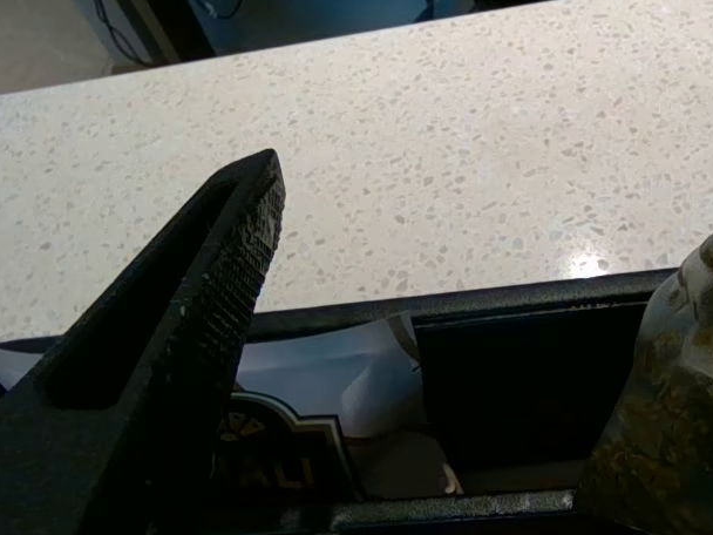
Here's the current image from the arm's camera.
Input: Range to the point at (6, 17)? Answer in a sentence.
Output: The camera is separated from the point at (6, 17) by 2.145m.
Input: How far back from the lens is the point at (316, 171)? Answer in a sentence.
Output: Seen from the camera, the point at (316, 171) lies at a depth of 0.322m.
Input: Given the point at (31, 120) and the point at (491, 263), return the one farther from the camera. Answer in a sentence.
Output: Between the point at (31, 120) and the point at (491, 263), the one lying at greater depth is the point at (31, 120).
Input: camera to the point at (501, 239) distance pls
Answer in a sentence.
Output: The camera depth at the point at (501, 239) is 0.275m.
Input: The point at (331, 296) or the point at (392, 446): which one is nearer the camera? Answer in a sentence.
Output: Comparing the point at (331, 296) with the point at (392, 446), the nearer to the camera is the point at (392, 446).
